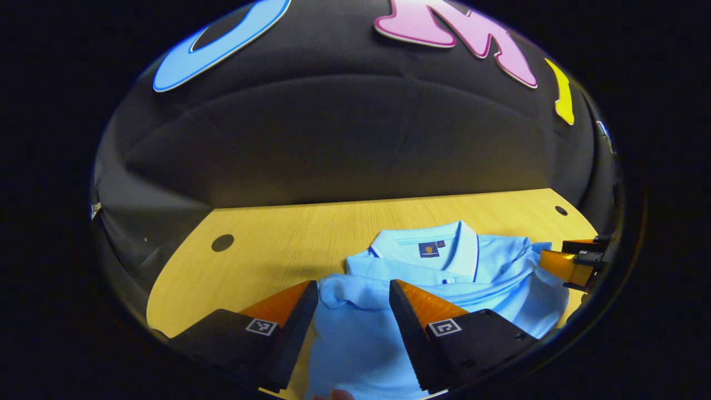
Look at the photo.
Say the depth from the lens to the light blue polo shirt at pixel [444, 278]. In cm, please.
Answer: Roughly 18.3 centimetres from the viewpoint.
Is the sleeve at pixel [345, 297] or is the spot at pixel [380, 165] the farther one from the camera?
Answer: The spot at pixel [380, 165] sits farther back.
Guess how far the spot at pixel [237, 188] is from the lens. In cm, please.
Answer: Around 29.3 centimetres.
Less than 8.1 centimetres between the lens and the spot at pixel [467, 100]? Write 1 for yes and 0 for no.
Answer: 0
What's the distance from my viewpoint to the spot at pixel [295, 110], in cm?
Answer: It's 19.8 centimetres away.
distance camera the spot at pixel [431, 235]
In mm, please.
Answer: Estimated at 255 millimetres.
